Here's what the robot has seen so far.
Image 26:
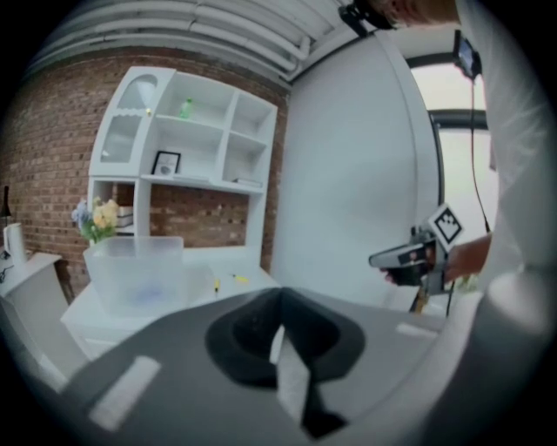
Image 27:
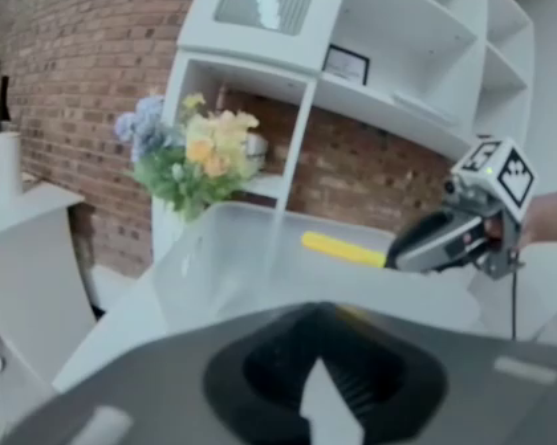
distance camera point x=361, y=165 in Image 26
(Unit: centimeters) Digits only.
63.9

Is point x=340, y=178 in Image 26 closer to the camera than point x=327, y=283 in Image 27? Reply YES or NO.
NO

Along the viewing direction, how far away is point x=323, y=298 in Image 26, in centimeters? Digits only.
8.3

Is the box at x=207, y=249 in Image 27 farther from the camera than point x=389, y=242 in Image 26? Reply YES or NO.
NO

